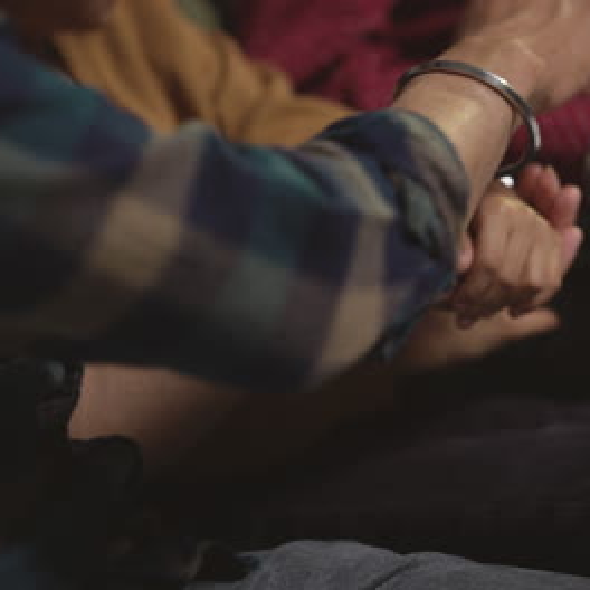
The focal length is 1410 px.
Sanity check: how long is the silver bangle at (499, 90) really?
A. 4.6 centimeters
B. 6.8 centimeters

B. 6.8 centimeters

